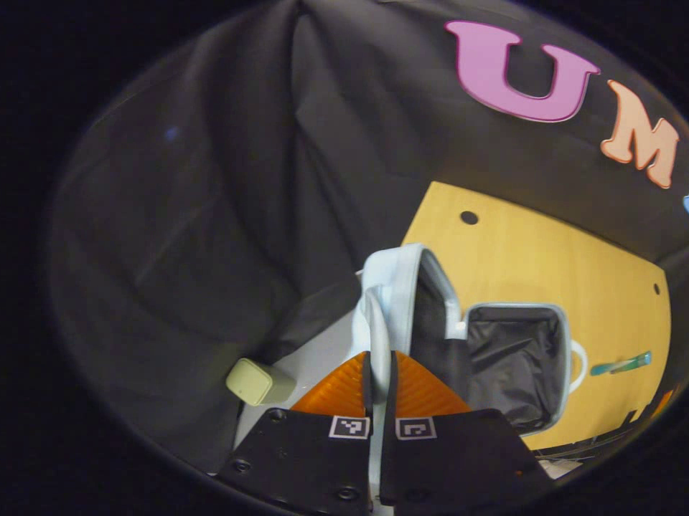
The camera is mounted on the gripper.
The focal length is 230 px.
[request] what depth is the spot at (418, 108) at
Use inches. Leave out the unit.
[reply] 17.3
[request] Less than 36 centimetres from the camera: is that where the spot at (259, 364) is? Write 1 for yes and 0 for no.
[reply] 0
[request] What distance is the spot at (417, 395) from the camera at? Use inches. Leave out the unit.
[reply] 3.2
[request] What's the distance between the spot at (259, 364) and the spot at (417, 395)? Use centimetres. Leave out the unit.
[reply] 94.9
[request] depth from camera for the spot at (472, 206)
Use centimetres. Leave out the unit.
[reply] 58.6
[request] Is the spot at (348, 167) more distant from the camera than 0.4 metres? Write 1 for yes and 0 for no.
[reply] 1
